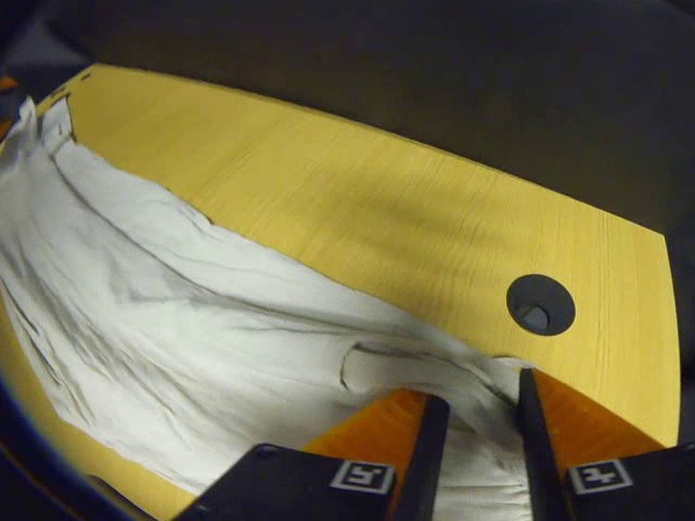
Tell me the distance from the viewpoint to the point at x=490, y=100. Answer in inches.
8.3
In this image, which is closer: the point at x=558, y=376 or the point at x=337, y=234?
point at x=558, y=376
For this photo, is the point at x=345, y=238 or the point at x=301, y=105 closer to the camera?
point at x=345, y=238
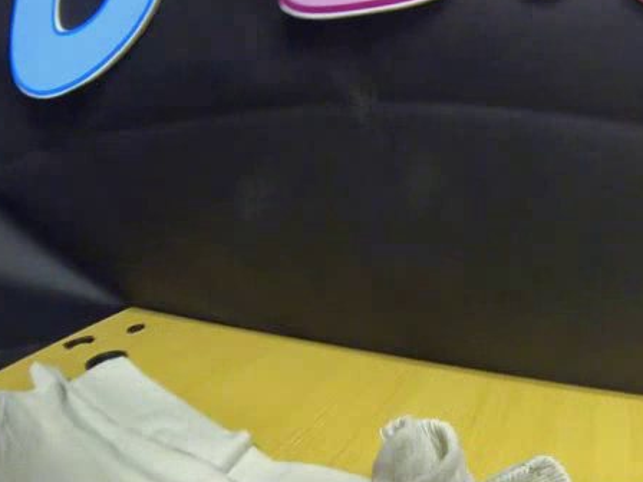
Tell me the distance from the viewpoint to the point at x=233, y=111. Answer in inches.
14.2
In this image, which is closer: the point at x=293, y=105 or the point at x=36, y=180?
point at x=293, y=105
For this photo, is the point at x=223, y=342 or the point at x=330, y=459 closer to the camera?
point at x=330, y=459
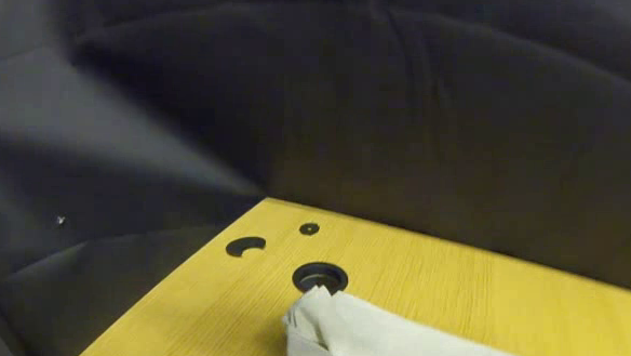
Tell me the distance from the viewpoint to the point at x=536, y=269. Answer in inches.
12.5
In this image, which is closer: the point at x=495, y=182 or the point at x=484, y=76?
point at x=484, y=76
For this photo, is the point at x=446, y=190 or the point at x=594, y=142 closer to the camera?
point at x=594, y=142
